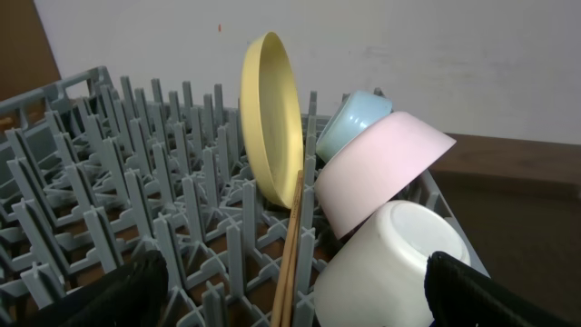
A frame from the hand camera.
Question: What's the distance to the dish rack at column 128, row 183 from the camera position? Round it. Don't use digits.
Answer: Twenty-six centimetres.

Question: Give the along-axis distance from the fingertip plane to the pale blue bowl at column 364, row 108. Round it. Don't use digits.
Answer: Twenty-seven centimetres.

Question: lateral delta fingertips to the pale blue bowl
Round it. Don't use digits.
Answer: Eight centimetres to the right.

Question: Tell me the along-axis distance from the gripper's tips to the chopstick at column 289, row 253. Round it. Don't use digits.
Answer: Thirteen centimetres.

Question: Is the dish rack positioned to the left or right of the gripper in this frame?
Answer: Left.

